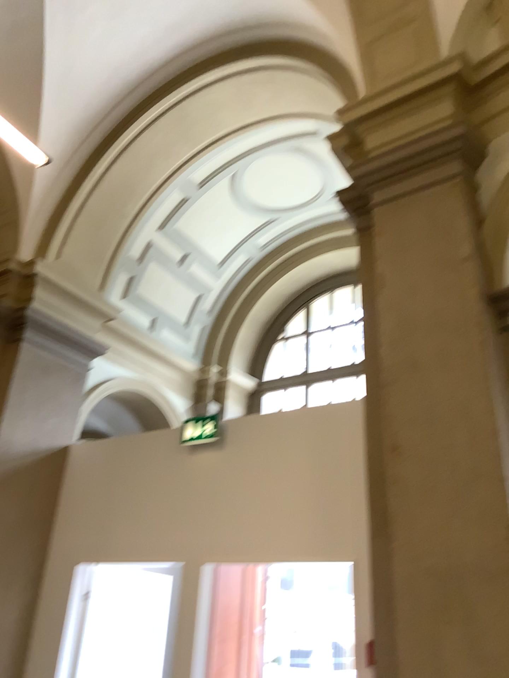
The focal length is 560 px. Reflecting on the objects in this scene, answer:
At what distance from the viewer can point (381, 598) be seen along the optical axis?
271cm

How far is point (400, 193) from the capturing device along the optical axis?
3.40 m

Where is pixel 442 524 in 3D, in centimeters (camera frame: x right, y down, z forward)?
(83, 83, 250)

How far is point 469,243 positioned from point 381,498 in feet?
4.67

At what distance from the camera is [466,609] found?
2312 millimetres

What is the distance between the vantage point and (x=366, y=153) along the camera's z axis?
364 cm

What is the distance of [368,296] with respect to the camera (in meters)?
3.46

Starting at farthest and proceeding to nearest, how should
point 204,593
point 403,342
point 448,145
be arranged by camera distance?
point 204,593 > point 448,145 > point 403,342

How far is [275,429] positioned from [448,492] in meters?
1.99

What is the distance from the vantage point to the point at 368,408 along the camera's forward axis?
3182mm

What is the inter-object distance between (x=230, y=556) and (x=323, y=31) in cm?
397

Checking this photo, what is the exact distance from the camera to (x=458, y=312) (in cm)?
287

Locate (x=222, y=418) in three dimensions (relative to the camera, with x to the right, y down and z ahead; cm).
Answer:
(-28, 68, 475)

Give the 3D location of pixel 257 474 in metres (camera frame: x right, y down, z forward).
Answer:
(0.01, 1.05, 4.32)

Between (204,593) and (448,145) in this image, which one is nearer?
(448,145)

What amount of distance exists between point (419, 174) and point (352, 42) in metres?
1.43

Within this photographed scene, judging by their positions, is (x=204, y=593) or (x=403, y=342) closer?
(x=403, y=342)

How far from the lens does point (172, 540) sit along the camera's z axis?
4.51 metres

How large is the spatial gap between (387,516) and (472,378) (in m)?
0.79

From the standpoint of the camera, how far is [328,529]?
3836 mm

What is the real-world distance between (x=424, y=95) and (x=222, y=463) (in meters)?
3.04

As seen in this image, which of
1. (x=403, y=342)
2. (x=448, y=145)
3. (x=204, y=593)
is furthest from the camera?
(x=204, y=593)
